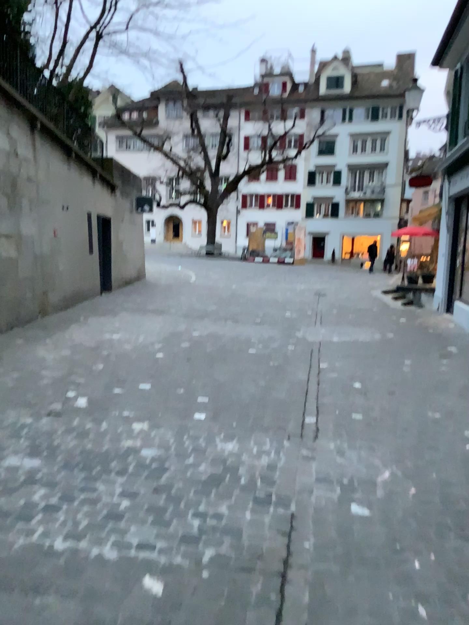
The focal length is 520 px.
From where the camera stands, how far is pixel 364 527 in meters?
2.45

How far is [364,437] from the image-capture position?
366 centimetres

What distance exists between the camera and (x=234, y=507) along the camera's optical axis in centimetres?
260

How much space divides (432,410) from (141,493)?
2577mm

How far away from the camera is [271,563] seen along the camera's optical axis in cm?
216

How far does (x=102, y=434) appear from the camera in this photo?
3.47 metres

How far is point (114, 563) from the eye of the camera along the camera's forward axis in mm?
2094

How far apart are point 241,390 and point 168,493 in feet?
6.71

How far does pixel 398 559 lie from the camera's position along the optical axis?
7.19ft

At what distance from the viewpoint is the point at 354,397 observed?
4605 mm

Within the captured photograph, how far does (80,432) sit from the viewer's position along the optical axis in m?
3.49

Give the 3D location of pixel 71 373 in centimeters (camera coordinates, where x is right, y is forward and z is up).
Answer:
(-154, 489, -64)

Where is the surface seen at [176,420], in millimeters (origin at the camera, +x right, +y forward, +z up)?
(-430, 3855, -853)

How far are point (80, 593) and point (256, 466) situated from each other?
1399mm

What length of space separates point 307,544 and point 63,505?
1.19 meters

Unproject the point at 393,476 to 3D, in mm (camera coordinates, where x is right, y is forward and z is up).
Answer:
(928, 3002, -991)
